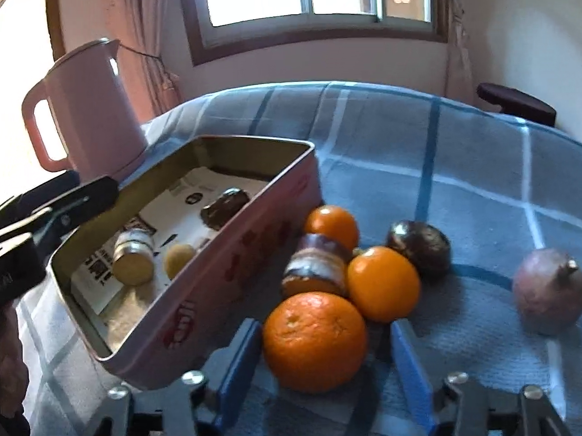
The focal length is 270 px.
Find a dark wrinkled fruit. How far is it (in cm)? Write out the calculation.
Position in the image: (420, 244)
Opposite edges: (396, 223), (449, 269)
Apparent size = √((449 - 396)² + (269 - 223)²) = 70 px
Real size ≈ 4.1 cm
Depth = focal length × real size / apparent size = 270 × 4.1 / 70 = 15.8 cm
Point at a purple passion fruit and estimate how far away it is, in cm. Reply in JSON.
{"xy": [550, 291], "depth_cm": 10.4}
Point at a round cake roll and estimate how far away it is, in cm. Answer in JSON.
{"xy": [318, 267], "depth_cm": 13.3}
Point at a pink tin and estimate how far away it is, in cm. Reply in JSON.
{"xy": [226, 271], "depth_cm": 14.2}
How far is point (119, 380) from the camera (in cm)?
12.0
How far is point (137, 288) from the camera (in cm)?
16.8
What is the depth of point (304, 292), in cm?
12.8
